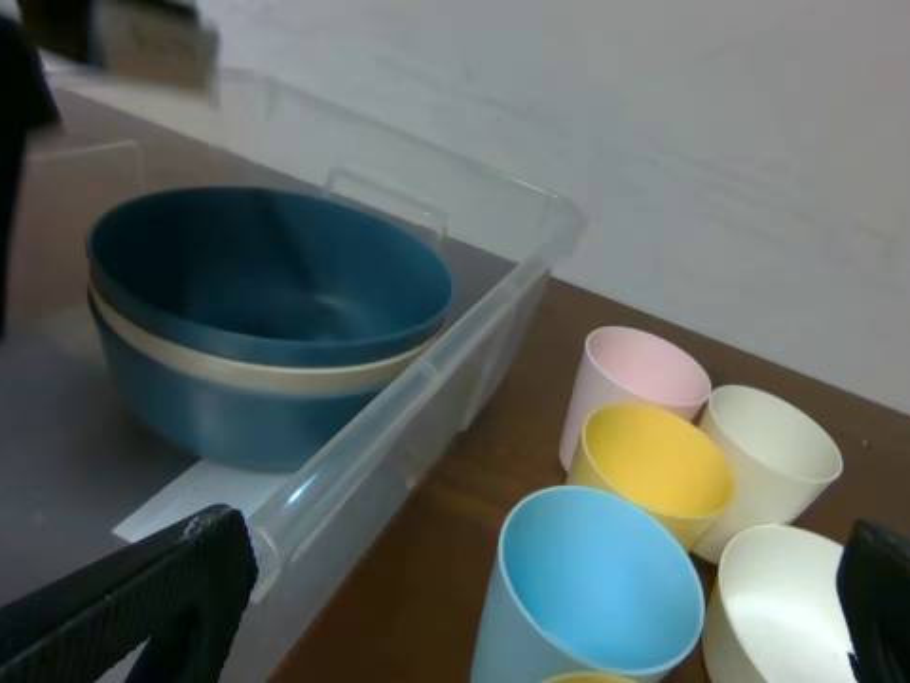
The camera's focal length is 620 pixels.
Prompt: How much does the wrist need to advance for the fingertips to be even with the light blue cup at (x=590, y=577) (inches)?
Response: 4.8in

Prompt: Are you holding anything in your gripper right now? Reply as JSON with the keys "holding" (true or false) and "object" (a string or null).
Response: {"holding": false, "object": null}

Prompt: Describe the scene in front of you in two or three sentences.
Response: A clear plastic bin holding a stack of dark blue and cream bowls sits on the left. To its right, a group of pastel cups in pink, yellow, light blue and white stands on a brown surface. A plain pale wall is behind them.

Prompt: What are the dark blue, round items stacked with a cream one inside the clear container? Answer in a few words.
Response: Stacked bowls

